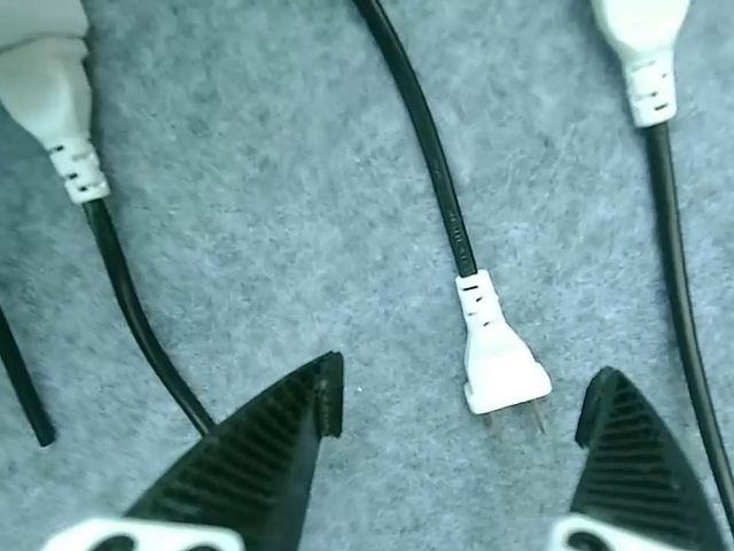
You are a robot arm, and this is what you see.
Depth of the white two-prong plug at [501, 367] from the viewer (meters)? 0.148 m.
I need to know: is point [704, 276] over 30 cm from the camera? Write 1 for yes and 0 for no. 0
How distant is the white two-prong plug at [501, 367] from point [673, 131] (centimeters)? 7.8 cm.
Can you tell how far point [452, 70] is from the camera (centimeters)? 13.6 cm.
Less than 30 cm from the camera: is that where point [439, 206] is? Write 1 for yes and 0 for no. 1
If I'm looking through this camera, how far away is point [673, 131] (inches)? 5.4 in.
